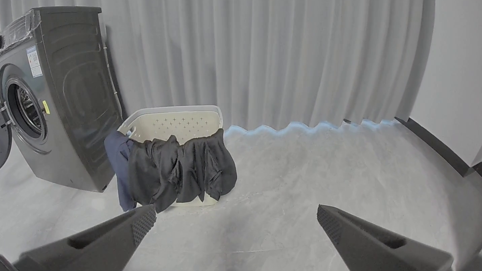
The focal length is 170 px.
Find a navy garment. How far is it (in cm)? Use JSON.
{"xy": [118, 145], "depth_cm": 48.7}
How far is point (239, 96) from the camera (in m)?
1.08
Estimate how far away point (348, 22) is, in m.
0.83
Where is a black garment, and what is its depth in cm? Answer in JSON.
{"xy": [167, 172], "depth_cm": 50.6}
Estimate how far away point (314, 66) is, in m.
0.98
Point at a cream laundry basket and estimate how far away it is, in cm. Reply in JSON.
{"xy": [194, 122], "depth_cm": 76.5}
